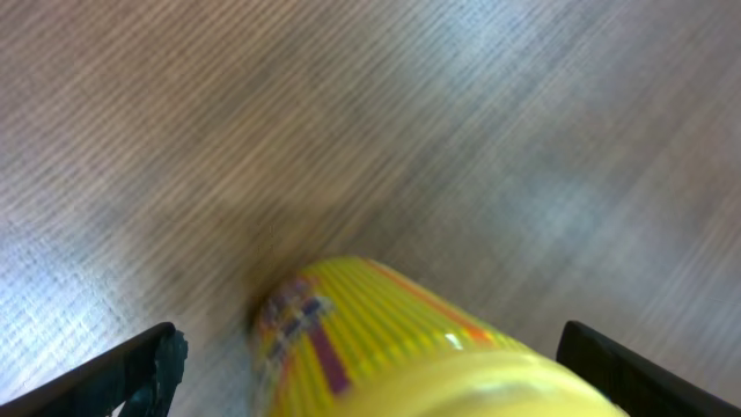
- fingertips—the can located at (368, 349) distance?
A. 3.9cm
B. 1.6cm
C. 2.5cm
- A. 3.9cm
